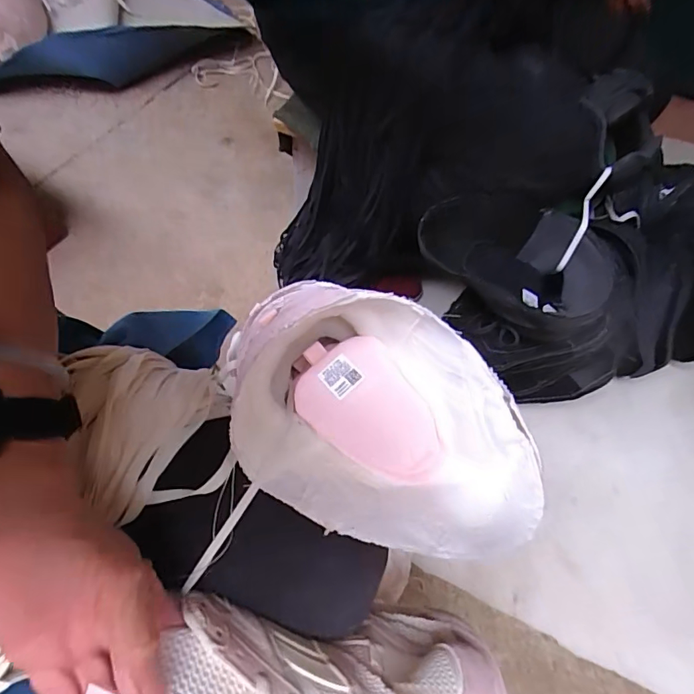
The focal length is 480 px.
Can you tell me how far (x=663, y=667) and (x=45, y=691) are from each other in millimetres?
686

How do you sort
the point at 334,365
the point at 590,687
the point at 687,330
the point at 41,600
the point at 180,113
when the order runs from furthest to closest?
the point at 180,113 > the point at 687,330 > the point at 590,687 > the point at 334,365 > the point at 41,600

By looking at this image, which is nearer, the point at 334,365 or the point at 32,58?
the point at 334,365

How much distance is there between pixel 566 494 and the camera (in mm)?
698

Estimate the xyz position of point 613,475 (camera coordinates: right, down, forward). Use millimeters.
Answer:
(394, 190, 715)

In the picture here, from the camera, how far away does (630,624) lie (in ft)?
2.040

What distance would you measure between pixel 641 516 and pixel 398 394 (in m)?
0.556

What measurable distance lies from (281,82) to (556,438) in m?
0.972

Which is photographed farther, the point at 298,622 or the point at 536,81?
the point at 536,81

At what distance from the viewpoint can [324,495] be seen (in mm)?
309

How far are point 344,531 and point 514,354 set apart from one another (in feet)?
1.138

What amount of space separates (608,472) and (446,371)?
531 millimetres

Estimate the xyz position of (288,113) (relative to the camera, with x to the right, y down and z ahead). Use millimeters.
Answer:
(-89, -355, 721)

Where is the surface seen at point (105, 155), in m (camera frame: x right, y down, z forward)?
(-0.507, -0.402, 0.991)

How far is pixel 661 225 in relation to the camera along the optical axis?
32.59 inches

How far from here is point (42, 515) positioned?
216 mm

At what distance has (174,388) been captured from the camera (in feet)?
1.111

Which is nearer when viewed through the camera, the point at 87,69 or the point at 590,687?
the point at 590,687

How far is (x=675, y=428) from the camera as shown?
29.34 inches

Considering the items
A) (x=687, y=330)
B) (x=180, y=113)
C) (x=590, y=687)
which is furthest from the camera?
(x=180, y=113)

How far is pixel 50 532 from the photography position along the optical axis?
21.5cm

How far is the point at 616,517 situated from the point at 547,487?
10.0cm

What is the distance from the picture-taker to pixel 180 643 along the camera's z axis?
24.4 cm
